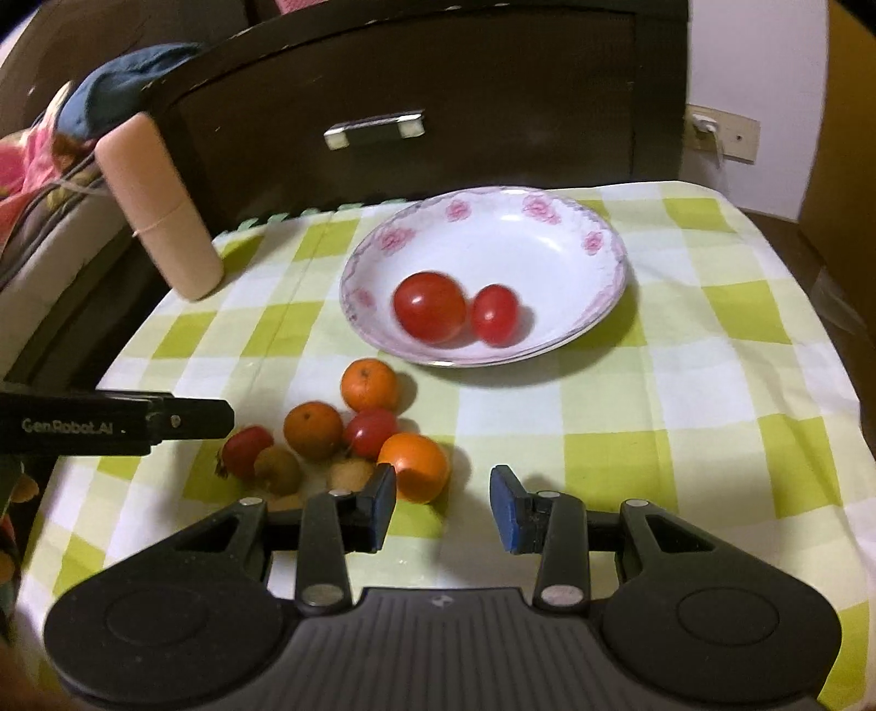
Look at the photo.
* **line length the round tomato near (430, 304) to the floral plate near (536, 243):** 4.6in
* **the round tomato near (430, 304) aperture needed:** 1.5in
